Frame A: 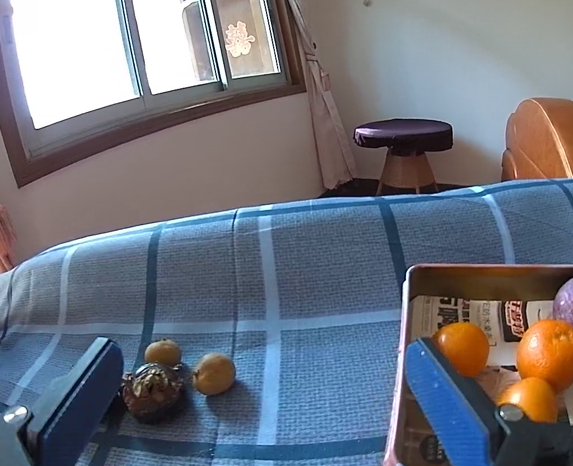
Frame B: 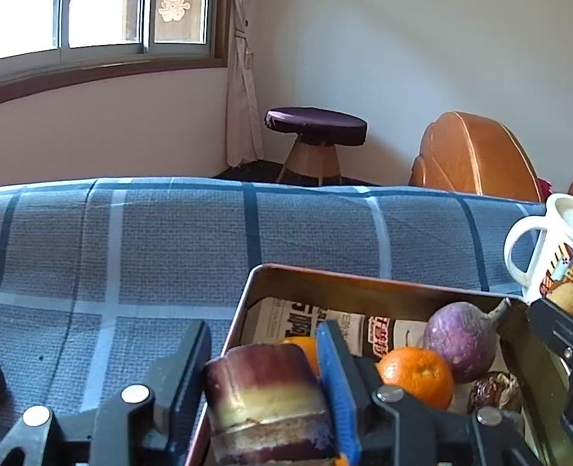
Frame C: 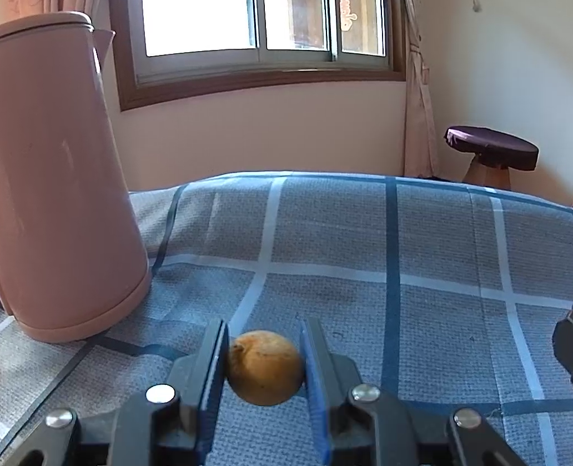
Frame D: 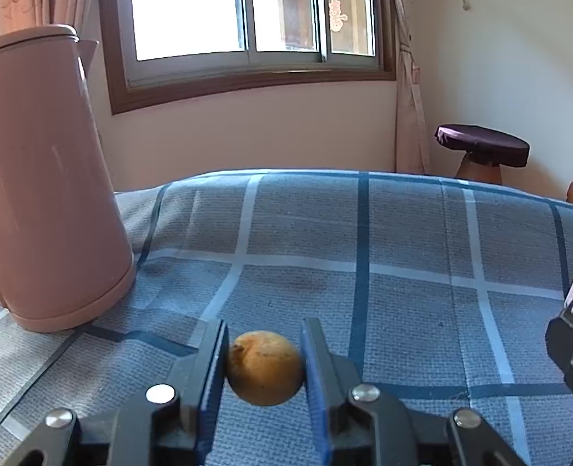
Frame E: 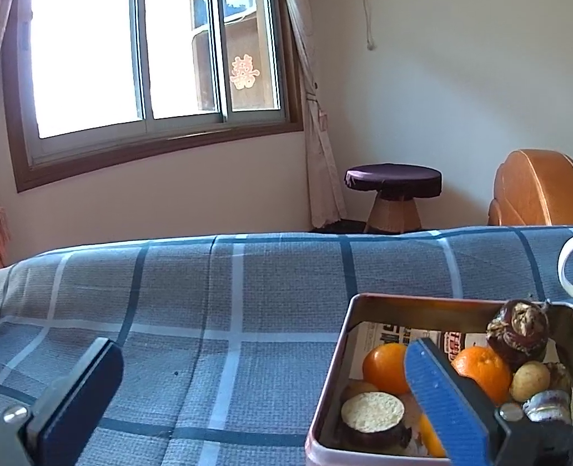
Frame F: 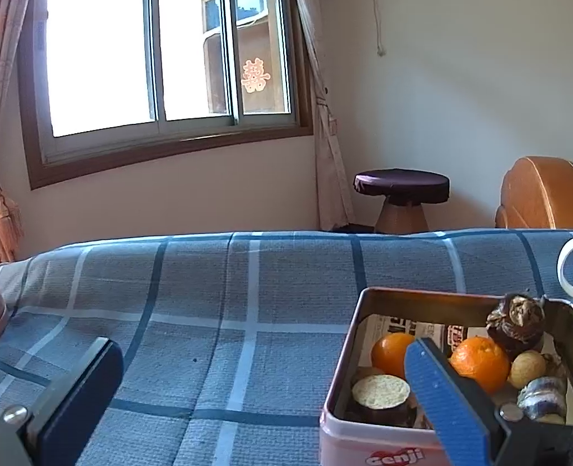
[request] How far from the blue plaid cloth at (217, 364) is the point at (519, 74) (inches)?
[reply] 98.4
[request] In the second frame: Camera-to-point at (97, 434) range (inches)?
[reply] 2.2
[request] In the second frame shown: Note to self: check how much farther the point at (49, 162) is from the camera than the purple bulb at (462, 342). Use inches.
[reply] 33.6
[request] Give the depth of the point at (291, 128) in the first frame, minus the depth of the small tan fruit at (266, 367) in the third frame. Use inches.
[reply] 77.0
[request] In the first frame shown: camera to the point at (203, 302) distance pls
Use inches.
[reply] 10.4
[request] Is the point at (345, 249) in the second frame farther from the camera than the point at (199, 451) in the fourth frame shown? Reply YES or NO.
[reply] YES.
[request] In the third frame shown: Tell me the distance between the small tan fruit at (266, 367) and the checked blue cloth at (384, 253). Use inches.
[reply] 7.6
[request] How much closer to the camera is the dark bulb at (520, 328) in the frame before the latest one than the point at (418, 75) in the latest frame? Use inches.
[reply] 76.2
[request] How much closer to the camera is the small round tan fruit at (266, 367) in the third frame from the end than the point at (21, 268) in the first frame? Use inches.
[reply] 8.3
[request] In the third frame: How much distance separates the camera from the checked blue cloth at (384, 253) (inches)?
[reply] 10.6
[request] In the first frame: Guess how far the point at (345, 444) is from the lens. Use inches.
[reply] 6.1
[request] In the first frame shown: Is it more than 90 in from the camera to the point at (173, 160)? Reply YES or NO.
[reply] NO.
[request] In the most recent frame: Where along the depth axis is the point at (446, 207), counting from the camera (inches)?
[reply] 90.3
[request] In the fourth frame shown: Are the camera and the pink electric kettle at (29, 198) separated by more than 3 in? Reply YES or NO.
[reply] YES.
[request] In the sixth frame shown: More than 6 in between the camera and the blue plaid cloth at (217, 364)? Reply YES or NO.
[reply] YES.
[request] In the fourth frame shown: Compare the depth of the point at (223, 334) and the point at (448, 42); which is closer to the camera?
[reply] point at (223, 334)
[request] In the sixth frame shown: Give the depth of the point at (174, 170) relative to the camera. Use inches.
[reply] 54.3
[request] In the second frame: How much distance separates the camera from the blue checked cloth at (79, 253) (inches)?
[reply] 8.7
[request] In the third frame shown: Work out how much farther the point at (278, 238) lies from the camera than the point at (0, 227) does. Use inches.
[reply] 4.7
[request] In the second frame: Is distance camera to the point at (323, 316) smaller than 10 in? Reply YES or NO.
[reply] YES.
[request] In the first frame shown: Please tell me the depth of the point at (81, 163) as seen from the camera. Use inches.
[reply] 38.5
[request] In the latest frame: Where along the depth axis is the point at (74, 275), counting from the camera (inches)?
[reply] 13.4
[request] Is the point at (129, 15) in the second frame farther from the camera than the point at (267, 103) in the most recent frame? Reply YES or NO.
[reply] NO.
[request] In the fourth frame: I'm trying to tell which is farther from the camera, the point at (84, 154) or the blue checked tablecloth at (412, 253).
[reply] blue checked tablecloth at (412, 253)
